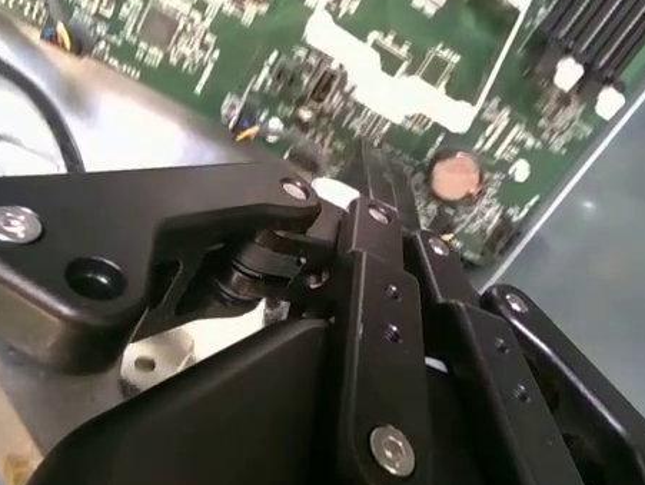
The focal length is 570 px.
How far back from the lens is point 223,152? 0.235 m
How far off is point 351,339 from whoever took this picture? 0.079 m
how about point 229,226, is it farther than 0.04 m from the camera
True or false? true
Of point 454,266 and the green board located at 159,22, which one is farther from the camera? the green board located at 159,22
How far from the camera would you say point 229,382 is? 0.072 m
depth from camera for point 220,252 0.106 m
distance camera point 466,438 0.082 m
